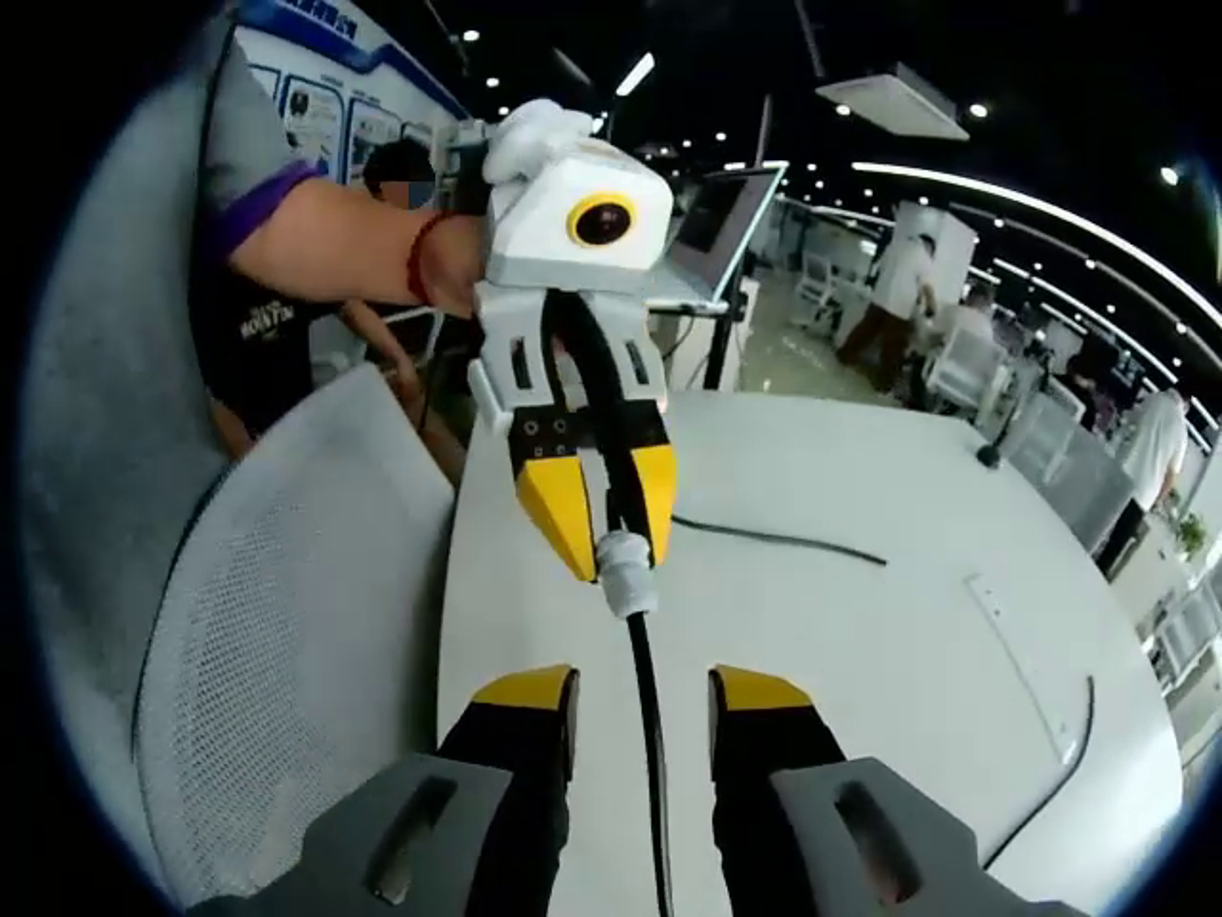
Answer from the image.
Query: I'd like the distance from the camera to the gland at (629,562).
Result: approx. 5.6in
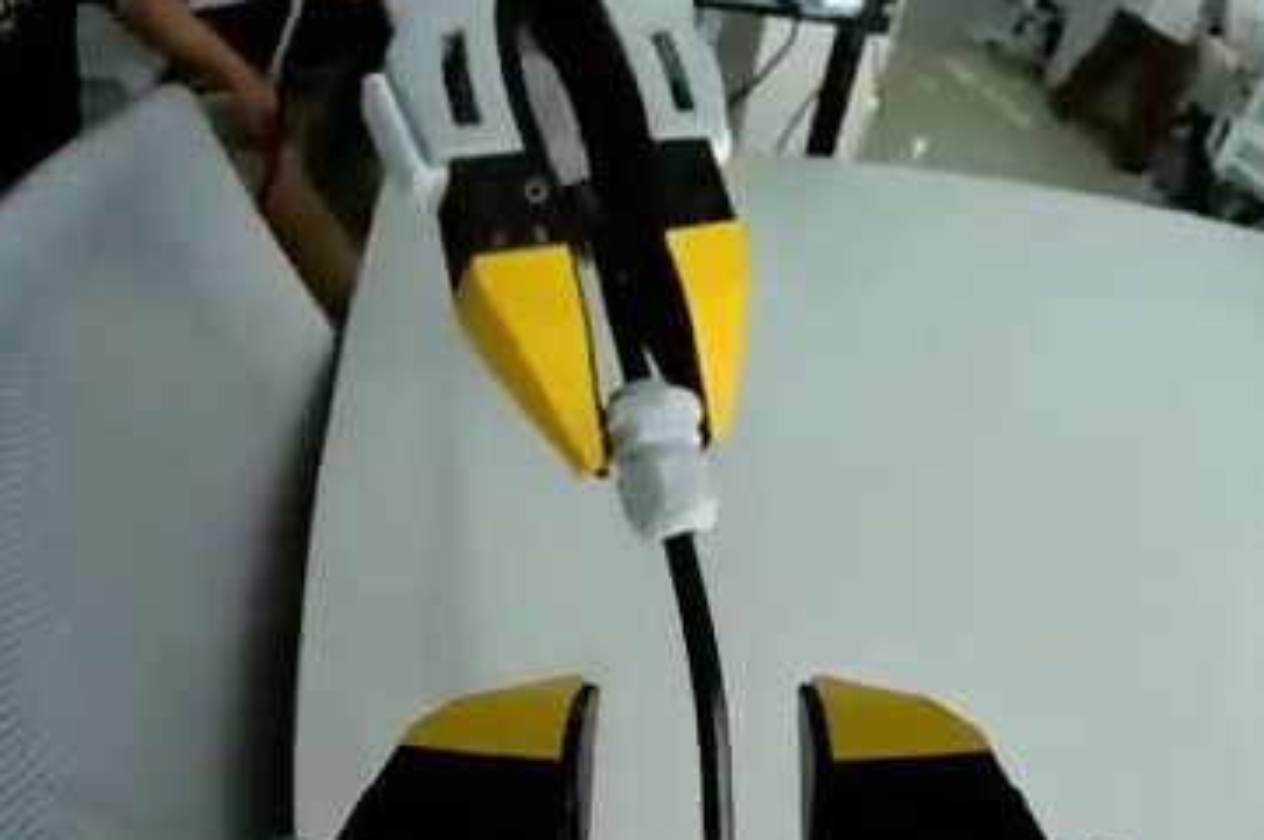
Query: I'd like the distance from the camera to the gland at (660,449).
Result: approx. 5.2in
